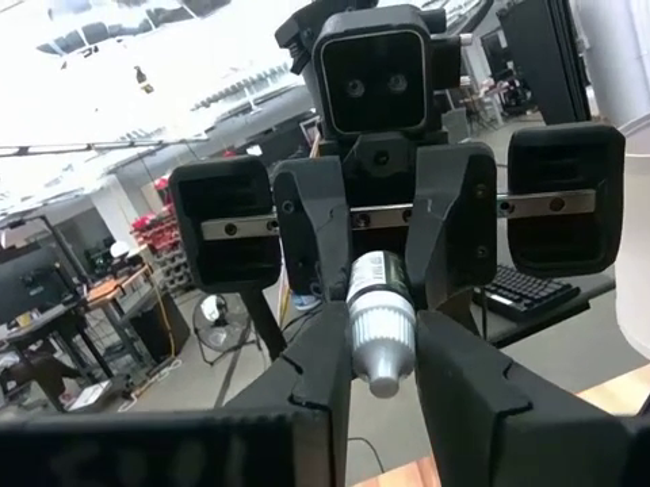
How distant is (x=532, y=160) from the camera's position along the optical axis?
0.575 ft

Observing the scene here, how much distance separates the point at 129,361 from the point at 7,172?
2345 millimetres

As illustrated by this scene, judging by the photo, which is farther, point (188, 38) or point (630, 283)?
point (188, 38)

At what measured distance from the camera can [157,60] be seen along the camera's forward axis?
4823mm

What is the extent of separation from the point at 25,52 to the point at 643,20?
5646 millimetres

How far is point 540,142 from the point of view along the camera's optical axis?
0.17 metres

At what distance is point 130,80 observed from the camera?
4847 mm

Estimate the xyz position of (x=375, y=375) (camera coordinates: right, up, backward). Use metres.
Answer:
(0.011, -0.028, -0.092)

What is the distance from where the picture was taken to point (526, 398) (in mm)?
61

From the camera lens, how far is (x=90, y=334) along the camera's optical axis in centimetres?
440.6

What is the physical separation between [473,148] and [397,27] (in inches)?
2.36

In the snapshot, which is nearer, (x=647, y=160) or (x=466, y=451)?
(x=466, y=451)

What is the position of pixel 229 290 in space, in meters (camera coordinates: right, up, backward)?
(-0.046, -0.023, -0.216)

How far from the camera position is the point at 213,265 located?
0.697 feet

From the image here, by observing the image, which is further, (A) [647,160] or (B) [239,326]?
(B) [239,326]

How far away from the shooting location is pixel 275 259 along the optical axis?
8.33 inches

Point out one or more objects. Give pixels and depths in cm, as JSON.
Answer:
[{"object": "small bottle", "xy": [381, 326], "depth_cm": 9.9}]

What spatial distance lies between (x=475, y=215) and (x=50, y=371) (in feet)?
16.04
